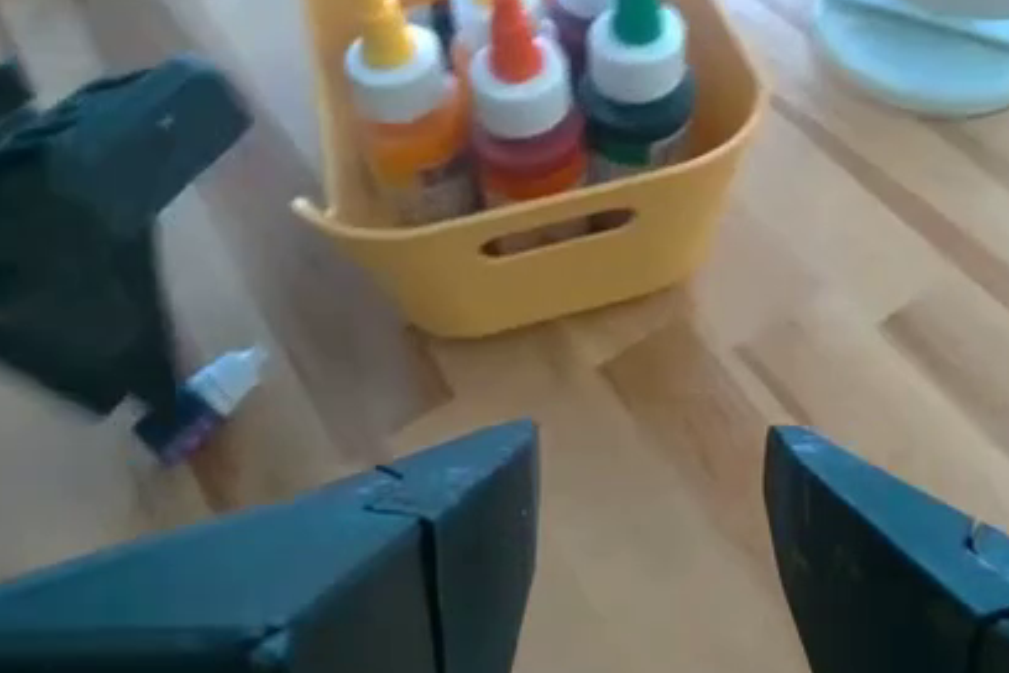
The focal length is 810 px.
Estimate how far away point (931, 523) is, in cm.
7.5
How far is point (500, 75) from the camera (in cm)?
22.1
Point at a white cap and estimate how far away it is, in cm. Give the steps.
Position in the image: (634, 70)
Edges: (590, 60), (684, 51)
Size in the image = sqrt((684 - 590)^2 + (60 - 51)^2) = 94 px
Actual size: about 2.6 cm
Distance = focal length * actual size / size in the image = 810 * 2.6 / 94 = 22.4 cm
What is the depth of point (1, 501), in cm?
26.7
